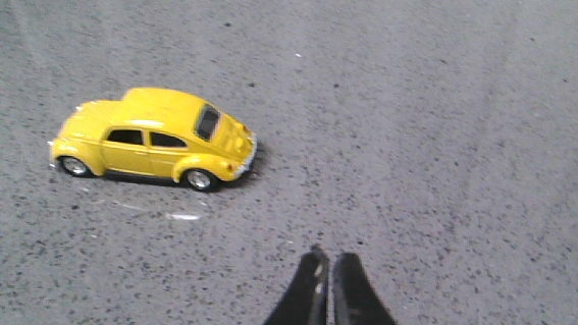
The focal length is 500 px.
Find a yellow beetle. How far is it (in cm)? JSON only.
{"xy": [164, 132], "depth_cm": 25.4}
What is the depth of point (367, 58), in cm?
38.6
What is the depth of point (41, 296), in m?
0.221
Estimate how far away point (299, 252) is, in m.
0.244
